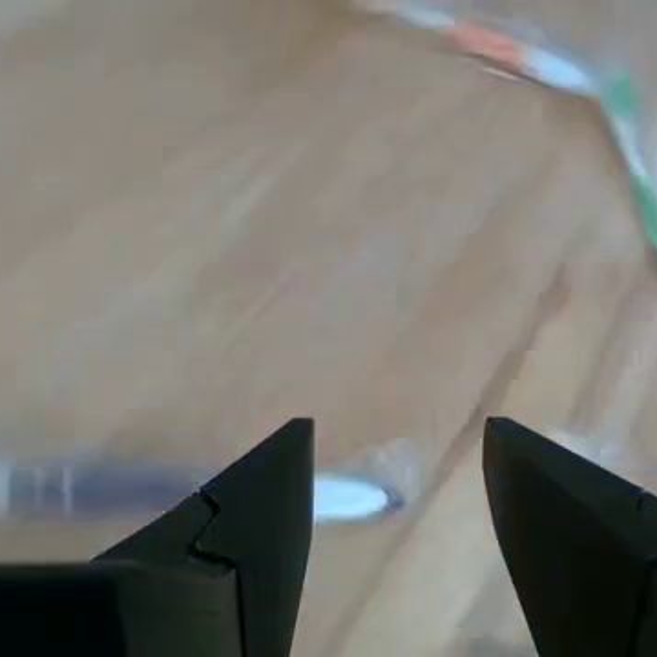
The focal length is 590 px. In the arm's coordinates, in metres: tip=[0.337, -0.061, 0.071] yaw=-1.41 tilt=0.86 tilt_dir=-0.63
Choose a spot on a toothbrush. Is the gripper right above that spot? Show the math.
Toothbrush: pixel (28, 491)
Going straight down, the gripper lands at: (211, 445)
Error right in the picture ≈ -0.045 m
Error up in the picture ≈ -0.012 m
Picture right, in the arm's axes = (cos(yaw), sin(yaw)) = (cos(-1.41), sin(-1.41)) = (0.160, -0.987)
Picture up, in the arm's axes = (-sin(yaw), cos(yaw)) = (0.987, 0.160)
Move = error right × picture right + error up × picture up = -0.045 × (0.160, -0.987) + (-0.012) × (0.987, 0.160) = (-0.019, 0.042) m
Target = tip + move = (0.337, -0.061) + (-0.019, 0.042) = (0.318, -0.019) m
Length of the move = √((-0.019)² + 0.042²) = 0.046 m
Lined up (within 0.02 m)? 0.046 ≥ 0.02, so no
